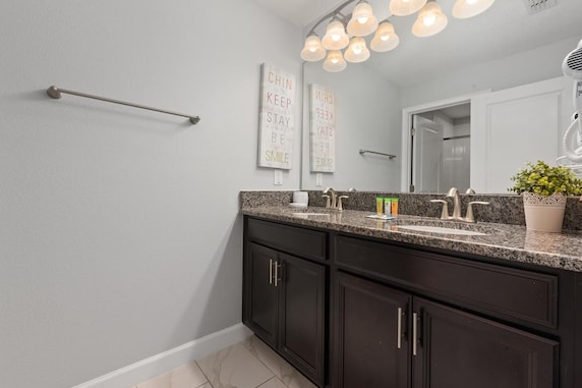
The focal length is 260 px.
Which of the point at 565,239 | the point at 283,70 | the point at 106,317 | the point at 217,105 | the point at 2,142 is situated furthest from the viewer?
the point at 283,70

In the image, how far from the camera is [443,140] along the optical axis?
133 centimetres

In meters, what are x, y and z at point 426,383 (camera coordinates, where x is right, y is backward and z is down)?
(0.44, -0.84, 0.60)

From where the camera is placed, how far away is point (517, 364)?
0.66m

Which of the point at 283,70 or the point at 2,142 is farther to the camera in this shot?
the point at 283,70

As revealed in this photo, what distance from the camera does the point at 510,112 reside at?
112cm

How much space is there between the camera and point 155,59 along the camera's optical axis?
1414 millimetres

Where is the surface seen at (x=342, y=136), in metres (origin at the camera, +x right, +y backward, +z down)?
(0.39, -1.92, -0.43)

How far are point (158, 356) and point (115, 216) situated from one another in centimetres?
80

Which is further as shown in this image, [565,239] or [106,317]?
[106,317]

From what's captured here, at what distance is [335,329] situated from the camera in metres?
1.15

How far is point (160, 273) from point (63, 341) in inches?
17.6

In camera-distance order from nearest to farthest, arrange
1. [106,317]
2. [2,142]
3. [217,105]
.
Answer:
1. [2,142]
2. [106,317]
3. [217,105]

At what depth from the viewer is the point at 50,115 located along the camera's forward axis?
1151mm

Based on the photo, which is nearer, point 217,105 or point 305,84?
point 217,105

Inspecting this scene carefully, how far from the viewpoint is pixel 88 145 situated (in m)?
1.24

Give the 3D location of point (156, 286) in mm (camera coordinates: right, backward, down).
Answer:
(-732, -1469, 501)

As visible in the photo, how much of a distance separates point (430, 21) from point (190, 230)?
1.77m

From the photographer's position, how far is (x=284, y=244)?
1.41 metres

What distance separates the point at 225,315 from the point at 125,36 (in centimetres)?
169

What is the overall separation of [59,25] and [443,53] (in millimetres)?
1857

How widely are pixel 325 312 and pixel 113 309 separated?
1046 millimetres

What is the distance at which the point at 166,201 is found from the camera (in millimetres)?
1479
